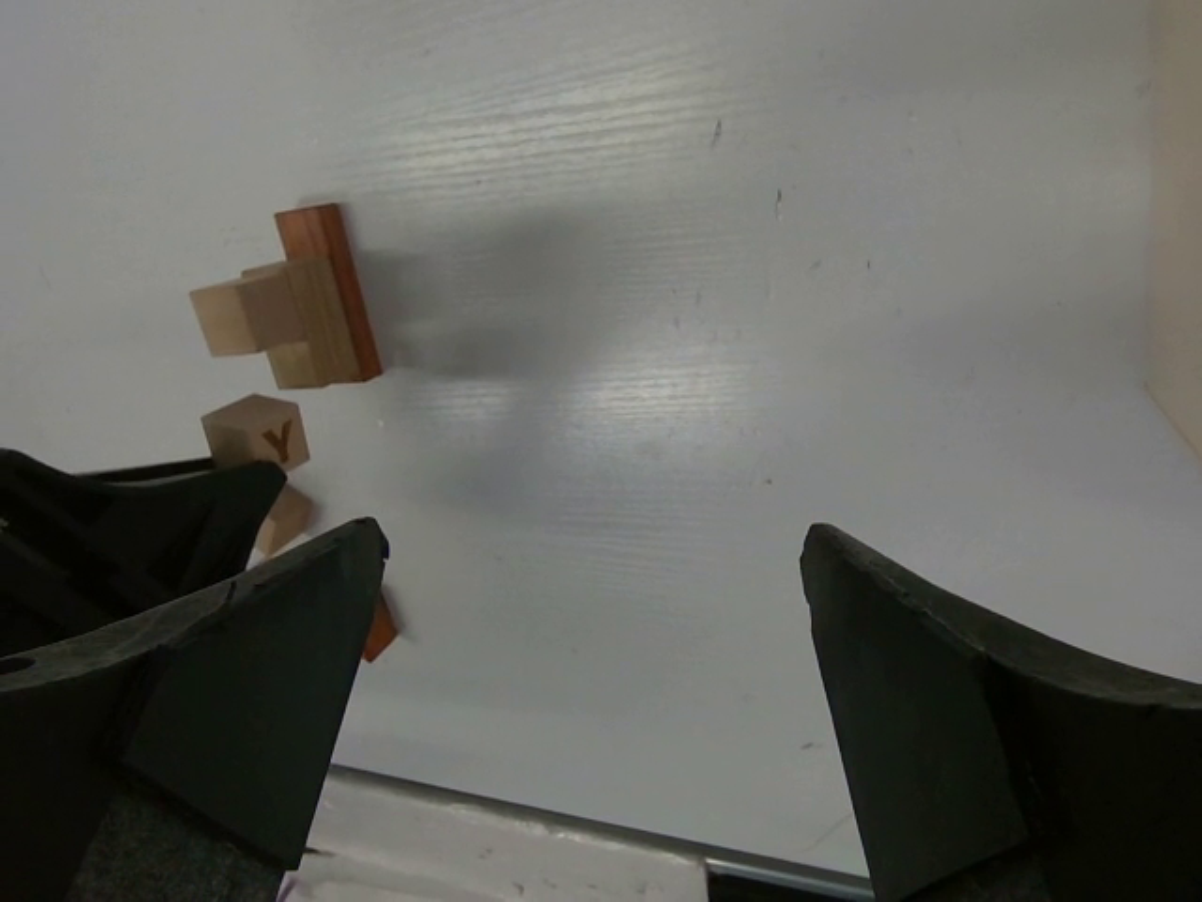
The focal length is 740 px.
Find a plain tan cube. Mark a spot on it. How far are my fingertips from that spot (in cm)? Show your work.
Where the fingertips would meet: at (589, 539), depth ≈ 14.9 cm
Plain tan cube: at (256, 427), depth ≈ 31.9 cm
Ahead = object depth - fingertip depth = 31.9 - 14.9 = 17.0 cm
Right of the fingertips ≈ -15.1 cm
Down from the fingertips ≈ -2.7 cm
Distance = √(ahead² + right² + down²) = √(17.0² + (-15.1)² + (-2.7)²) = 22.9 cm
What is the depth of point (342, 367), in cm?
36.8
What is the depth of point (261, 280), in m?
0.322
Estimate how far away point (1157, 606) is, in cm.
30.1
